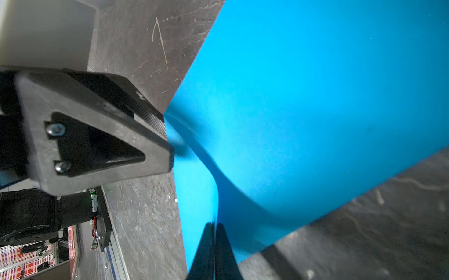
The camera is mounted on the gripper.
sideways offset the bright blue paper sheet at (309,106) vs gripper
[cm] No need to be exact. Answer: right: 4
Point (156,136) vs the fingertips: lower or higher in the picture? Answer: higher
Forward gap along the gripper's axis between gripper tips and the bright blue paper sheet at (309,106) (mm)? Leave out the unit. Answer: 7
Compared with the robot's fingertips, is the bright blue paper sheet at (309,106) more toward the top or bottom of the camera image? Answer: top
